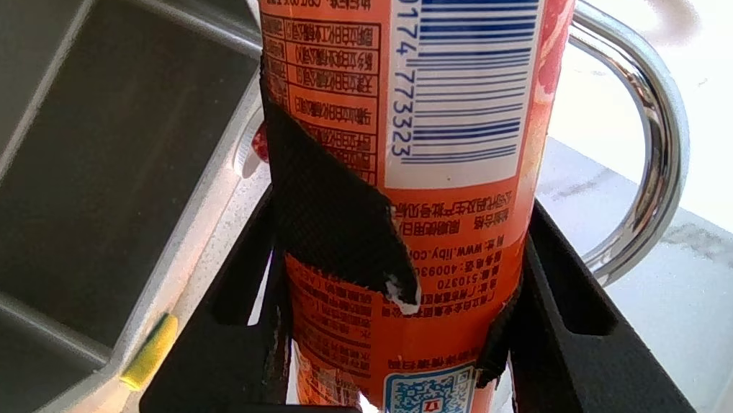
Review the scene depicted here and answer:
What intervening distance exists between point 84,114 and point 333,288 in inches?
20.34

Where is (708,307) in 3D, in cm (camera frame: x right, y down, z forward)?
(45.8, 13.5, 63.9)

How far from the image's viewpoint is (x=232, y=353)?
3.09 inches

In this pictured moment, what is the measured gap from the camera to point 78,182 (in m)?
0.49

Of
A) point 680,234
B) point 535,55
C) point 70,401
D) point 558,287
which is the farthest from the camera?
point 680,234

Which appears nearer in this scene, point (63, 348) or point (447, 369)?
point (447, 369)

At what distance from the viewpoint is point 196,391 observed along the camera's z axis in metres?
0.07

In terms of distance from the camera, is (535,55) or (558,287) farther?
(558,287)

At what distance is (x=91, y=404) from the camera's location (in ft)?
1.66

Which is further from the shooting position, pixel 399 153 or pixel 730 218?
pixel 730 218

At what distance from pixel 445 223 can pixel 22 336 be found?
1.853ft

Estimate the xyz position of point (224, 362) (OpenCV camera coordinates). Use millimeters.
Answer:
(-24, 26, 77)

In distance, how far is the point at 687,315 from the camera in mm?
639

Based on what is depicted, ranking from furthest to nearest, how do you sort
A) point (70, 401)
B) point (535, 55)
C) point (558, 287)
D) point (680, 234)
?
point (680, 234) > point (70, 401) > point (558, 287) > point (535, 55)

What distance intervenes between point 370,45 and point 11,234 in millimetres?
570

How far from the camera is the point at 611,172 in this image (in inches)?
23.18

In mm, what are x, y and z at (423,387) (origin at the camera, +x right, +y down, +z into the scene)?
(11, 36, 94)

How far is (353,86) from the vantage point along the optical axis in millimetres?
73

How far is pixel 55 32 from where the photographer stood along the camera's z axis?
0.49 m

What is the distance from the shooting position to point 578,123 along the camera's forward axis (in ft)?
1.78

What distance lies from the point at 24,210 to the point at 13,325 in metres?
0.12

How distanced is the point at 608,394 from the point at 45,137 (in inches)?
22.68

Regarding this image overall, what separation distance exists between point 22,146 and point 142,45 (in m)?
0.17
